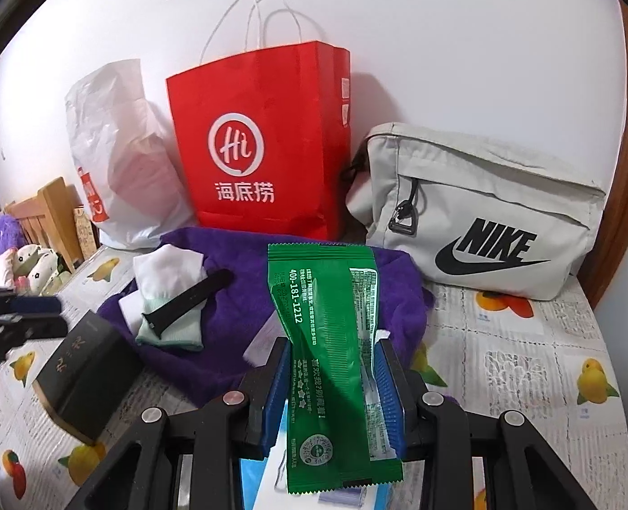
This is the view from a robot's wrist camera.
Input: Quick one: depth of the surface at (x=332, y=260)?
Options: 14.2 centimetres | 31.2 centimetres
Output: 14.2 centimetres
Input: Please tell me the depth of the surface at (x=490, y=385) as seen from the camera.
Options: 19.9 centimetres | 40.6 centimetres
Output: 19.9 centimetres
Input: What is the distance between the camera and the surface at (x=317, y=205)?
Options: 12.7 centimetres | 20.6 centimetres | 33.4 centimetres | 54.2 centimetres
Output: 33.4 centimetres
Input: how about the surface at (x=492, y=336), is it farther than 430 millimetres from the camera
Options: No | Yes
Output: No
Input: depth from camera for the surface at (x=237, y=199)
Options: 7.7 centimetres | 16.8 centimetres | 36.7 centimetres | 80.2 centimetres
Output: 36.7 centimetres
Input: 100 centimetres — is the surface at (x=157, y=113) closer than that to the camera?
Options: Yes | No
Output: Yes
